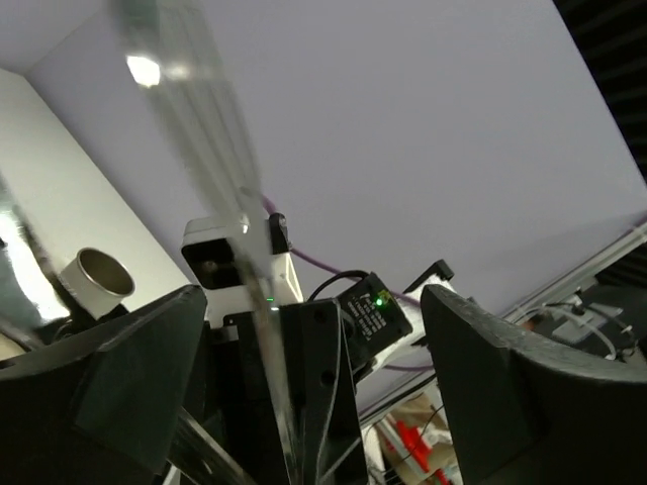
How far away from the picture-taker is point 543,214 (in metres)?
0.837

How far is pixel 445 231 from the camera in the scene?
843 millimetres

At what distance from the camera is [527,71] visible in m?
0.777

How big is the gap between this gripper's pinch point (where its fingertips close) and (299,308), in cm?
7.1

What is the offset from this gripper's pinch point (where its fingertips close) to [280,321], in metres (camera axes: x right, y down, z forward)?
(-0.020, 0.025, 0.070)

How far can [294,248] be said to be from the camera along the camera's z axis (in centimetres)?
85.0

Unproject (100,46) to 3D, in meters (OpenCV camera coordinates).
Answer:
(-0.449, -0.400, 0.777)

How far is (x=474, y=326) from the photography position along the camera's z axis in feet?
0.321

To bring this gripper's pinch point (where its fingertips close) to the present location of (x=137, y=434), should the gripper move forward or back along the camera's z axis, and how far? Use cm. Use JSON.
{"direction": "back", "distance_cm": 5.2}

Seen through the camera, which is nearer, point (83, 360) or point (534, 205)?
point (83, 360)

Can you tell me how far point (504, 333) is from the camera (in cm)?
9.2

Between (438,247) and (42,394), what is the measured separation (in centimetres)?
83.7

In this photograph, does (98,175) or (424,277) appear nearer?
(424,277)

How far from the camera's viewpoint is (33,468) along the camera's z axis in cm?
6.7

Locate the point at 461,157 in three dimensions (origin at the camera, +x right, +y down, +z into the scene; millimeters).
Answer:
(278, -187, 811)

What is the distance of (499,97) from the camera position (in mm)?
787

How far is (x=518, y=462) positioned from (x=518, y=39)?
34.97 inches

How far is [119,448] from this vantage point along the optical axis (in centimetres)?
8.9

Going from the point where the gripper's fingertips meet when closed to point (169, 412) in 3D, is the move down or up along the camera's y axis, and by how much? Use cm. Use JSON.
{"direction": "down", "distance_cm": 3.2}

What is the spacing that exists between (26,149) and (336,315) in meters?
0.677

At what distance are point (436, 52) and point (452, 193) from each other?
0.280 metres

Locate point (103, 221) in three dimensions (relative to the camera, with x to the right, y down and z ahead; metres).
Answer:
(-0.398, -0.047, 0.701)

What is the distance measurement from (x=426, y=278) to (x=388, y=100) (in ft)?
1.413

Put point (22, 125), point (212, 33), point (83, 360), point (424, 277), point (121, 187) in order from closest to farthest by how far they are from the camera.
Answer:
point (83, 360), point (424, 277), point (22, 125), point (212, 33), point (121, 187)

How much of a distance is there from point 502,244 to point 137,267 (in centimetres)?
73.4

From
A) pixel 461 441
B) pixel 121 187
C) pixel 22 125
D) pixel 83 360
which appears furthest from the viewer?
pixel 121 187
